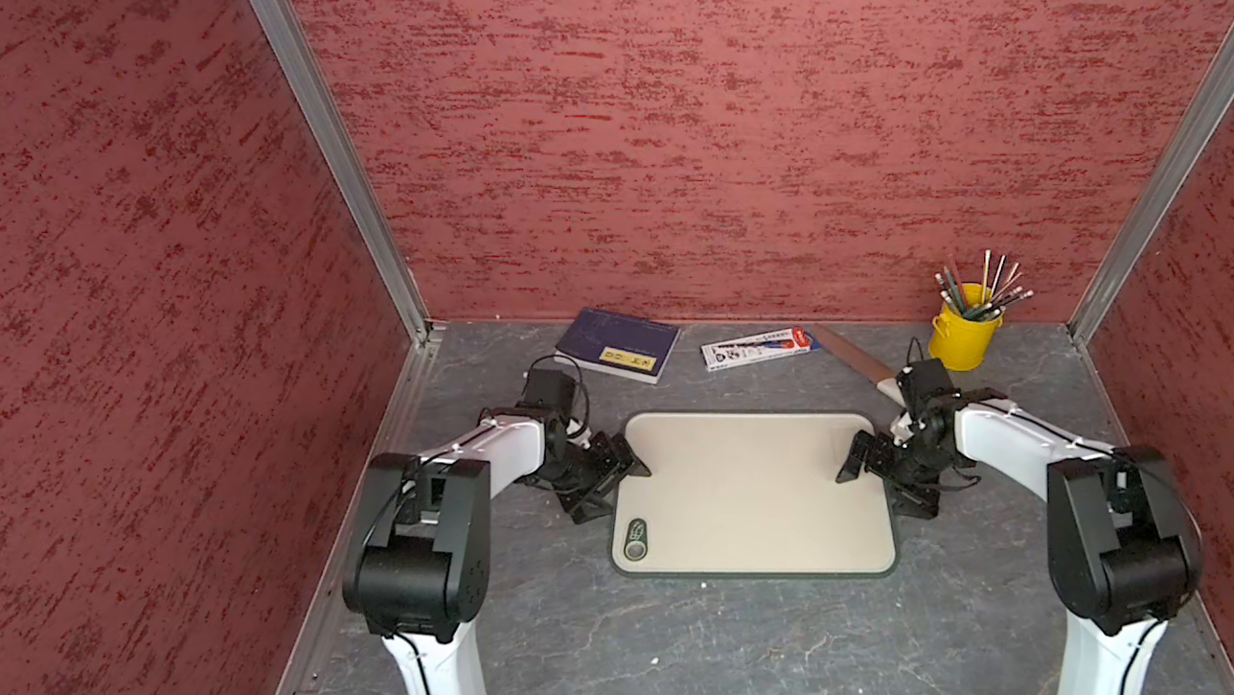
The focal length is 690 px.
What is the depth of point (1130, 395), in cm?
114.7
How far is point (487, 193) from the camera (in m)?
1.065
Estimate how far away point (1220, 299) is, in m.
0.943
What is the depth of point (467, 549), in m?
0.531
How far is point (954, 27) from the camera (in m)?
0.868
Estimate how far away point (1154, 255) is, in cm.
107.9
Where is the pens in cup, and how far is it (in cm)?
(995, 295), 111.3 cm
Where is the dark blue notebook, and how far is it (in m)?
(634, 349), 1.183 m
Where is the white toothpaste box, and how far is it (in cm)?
(723, 355), 117.3 cm
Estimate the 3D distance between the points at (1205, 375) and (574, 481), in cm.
88.4
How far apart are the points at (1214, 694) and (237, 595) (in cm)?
117.7
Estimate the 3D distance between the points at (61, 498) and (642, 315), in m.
0.821
